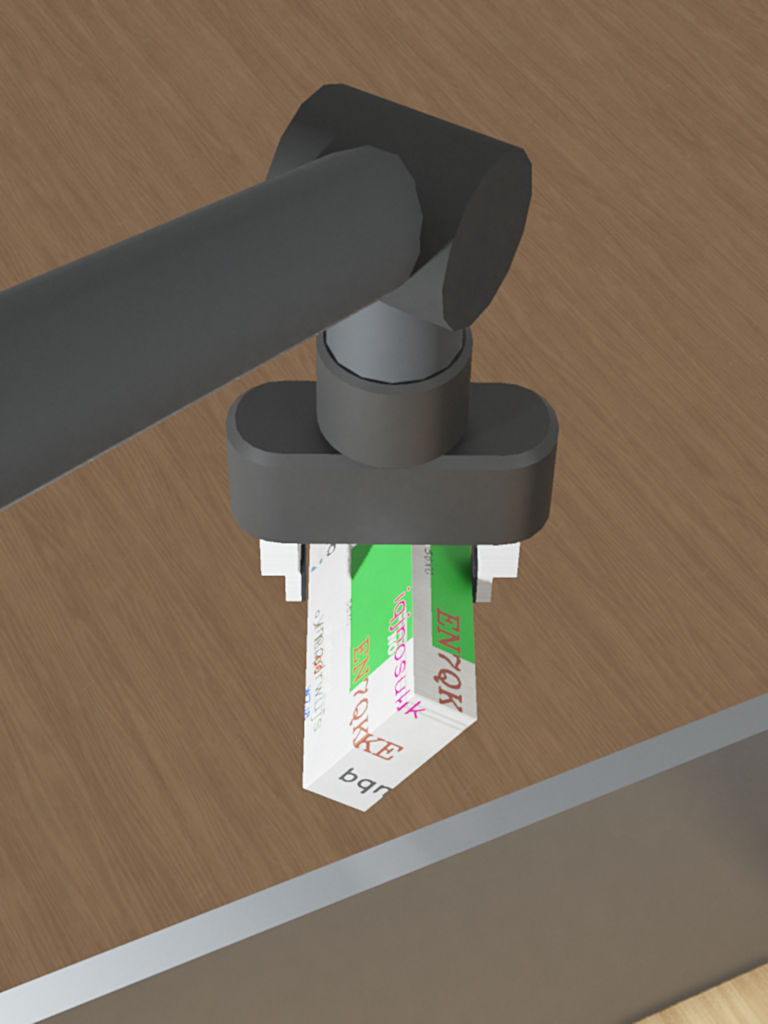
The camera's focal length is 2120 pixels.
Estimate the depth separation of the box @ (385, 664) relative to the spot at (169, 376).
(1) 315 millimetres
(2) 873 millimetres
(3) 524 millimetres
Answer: (1) 315 millimetres
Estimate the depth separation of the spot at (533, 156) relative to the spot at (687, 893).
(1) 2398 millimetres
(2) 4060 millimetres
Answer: (1) 2398 millimetres
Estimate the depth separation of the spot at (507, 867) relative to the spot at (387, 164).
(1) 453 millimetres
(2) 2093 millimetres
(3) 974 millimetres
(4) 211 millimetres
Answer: (4) 211 millimetres
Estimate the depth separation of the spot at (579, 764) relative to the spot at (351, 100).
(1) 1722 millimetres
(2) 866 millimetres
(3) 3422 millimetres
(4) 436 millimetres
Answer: (1) 1722 millimetres
